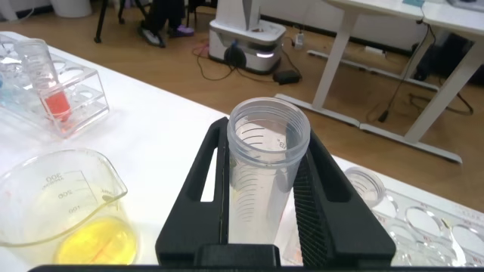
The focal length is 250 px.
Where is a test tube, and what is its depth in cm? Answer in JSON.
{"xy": [31, 48], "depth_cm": 28.6}
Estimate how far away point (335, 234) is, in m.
0.07
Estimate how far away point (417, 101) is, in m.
1.94
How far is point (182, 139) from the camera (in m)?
0.37
